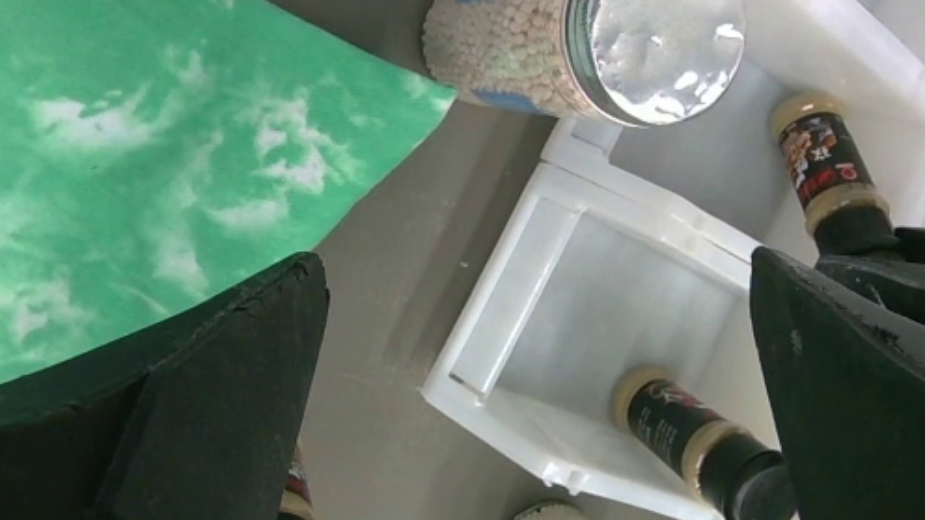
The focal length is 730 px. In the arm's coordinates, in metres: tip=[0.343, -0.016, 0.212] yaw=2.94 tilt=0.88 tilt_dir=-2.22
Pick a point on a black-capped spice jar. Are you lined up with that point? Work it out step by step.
Black-capped spice jar: pixel (733, 472)
Spot straight below the gripper: (364, 191)
Offset right in the image ~ 0.145 m
Offset up in the image ~ -0.127 m
Image right, in the arm's axes = (cos(yaw), sin(yaw)) = (cos(2.94), sin(2.94)) = (-0.980, 0.200)
Image up, in the arm's axes = (-sin(yaw), cos(yaw)) = (-0.200, -0.980)
Move = offset right * image right + offset up * image up = 0.145 * (-0.980, 0.200) + (-0.127) * (-0.200, -0.980) = (-0.117, 0.153) m
Goal = tip + move = (0.343, -0.016) + (-0.117, 0.153) = (0.226, 0.137) m
Distance to move = sqrt((-0.117)**2 + 0.153**2) = 0.193 m
Lined up (within 0.02 m)? 0.193 >= 0.02, so no
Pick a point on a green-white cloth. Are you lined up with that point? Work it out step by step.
Green-white cloth: pixel (144, 135)
Spot straight below the gripper: (364, 191)
Offset right in the image ~ -0.075 m
Offset up in the image ~ 0.023 m
Image right, in the arm's axes = (cos(yaw), sin(yaw)) = (cos(2.94), sin(2.94)) = (-0.980, 0.200)
Image up, in the arm's axes = (-sin(yaw), cos(yaw)) = (-0.200, -0.980)
Move = offset right * image right + offset up * image up = -0.075 * (-0.980, 0.200) + 0.023 * (-0.200, -0.980) = (0.069, -0.038) m
Goal = tip + move = (0.343, -0.016) + (0.069, -0.038) = (0.412, -0.054) m
Distance to move = sqrt(0.069**2 + (-0.038)**2) = 0.079 m
Lined up (within 0.02 m)? 0.079 >= 0.02, so no
